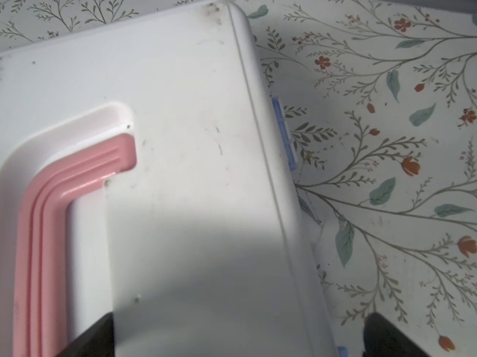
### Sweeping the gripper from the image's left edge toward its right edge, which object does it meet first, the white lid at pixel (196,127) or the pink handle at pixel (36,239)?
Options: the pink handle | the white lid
the pink handle

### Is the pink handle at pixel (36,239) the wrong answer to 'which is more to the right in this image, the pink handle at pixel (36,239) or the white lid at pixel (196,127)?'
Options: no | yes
yes

